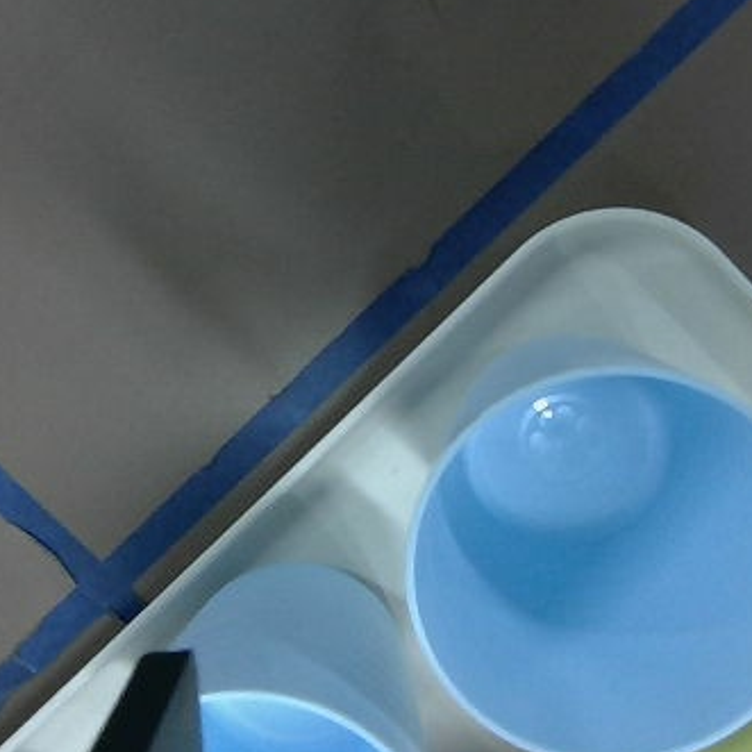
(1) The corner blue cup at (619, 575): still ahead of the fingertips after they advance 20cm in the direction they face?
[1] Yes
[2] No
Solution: 2
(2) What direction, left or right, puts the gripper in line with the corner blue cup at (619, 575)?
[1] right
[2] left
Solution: 1
